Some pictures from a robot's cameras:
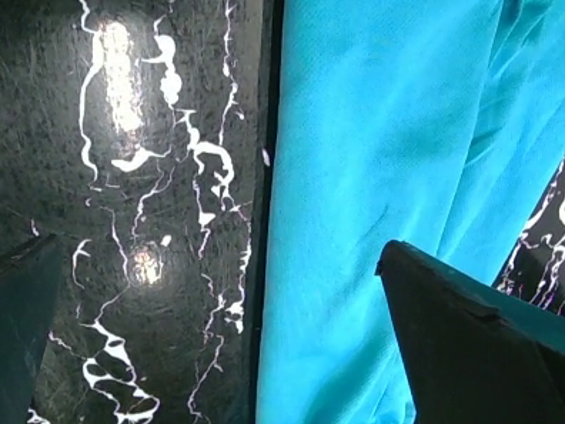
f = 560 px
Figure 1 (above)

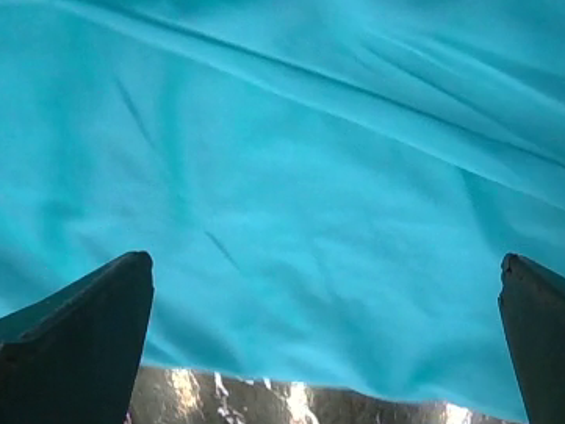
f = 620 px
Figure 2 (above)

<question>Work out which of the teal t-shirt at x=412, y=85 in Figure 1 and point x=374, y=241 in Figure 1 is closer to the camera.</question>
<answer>teal t-shirt at x=412, y=85 in Figure 1</answer>
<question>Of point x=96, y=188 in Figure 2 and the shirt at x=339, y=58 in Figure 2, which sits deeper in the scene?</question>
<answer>point x=96, y=188 in Figure 2</answer>
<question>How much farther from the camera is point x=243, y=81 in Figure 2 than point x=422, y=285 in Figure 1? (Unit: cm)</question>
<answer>14.0</answer>
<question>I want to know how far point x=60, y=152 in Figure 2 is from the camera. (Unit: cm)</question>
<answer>32.4</answer>
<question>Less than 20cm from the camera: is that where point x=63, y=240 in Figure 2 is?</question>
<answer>no</answer>
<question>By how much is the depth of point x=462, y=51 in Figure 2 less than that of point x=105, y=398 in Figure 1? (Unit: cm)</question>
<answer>7.1</answer>
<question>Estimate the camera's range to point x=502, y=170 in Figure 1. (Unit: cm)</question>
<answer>33.3</answer>
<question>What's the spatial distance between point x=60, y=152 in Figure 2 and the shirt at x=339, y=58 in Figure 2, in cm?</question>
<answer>16.1</answer>
